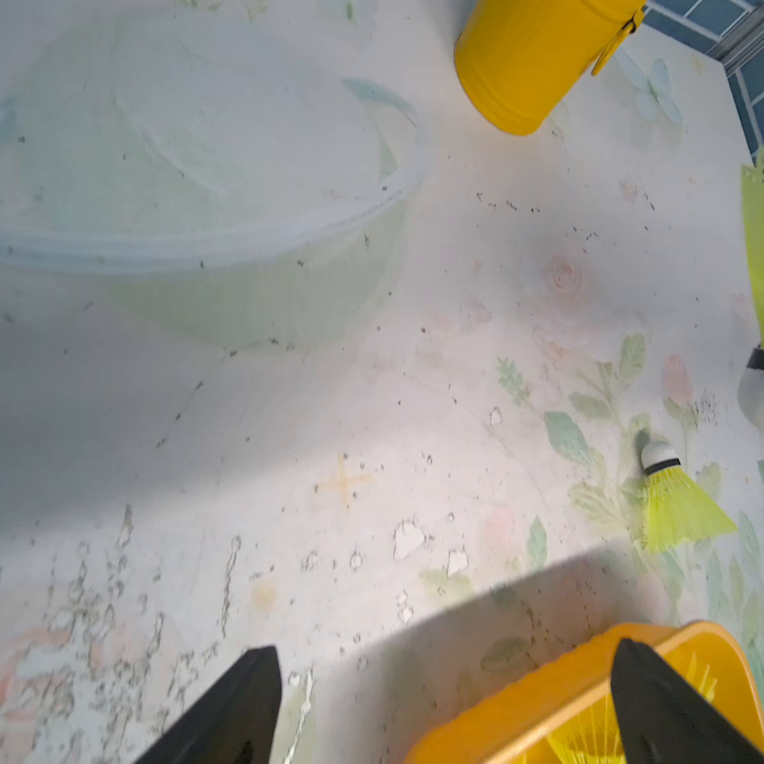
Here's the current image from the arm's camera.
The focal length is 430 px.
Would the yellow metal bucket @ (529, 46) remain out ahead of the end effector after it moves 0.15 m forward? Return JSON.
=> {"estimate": true}
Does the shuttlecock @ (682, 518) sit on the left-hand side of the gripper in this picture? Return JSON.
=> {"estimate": false}
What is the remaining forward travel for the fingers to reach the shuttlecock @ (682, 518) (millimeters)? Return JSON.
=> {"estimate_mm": 182}
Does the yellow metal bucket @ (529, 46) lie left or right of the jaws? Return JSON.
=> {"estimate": "right"}
